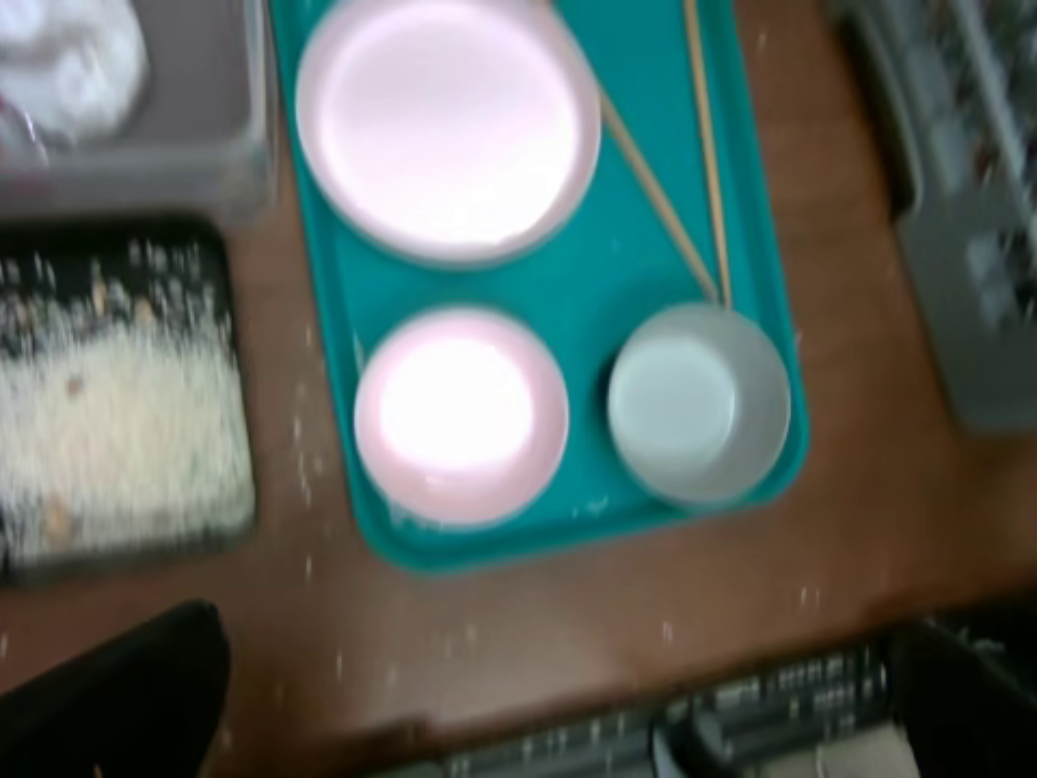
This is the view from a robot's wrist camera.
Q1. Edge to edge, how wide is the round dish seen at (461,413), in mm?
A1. 121 mm

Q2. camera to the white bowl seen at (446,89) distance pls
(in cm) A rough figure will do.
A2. 45 cm

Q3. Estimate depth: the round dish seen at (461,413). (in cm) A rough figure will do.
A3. 43 cm

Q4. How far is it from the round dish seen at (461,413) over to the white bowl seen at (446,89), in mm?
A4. 207 mm

